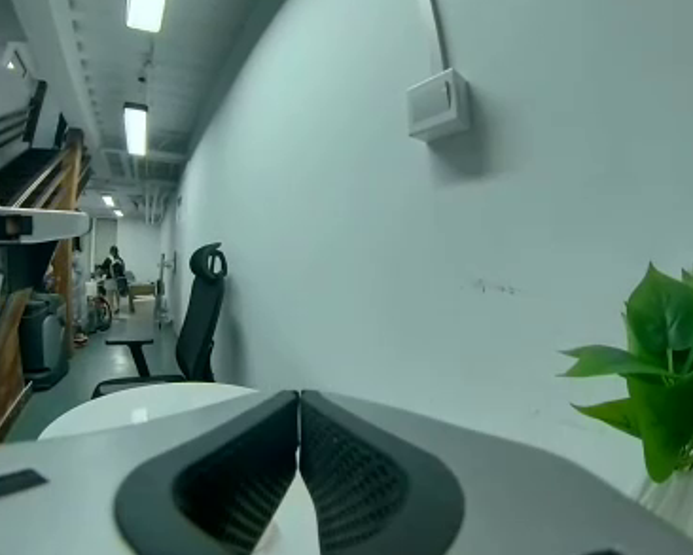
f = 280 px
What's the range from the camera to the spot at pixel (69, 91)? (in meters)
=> 1.371 meters
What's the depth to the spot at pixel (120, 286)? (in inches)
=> 120.2 inches
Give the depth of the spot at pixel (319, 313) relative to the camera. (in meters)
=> 0.699 meters
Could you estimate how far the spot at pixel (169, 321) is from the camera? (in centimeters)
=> 350.9 centimeters
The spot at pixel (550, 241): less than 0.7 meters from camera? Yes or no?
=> Yes
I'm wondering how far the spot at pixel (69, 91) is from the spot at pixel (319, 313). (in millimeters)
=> 2693 millimeters
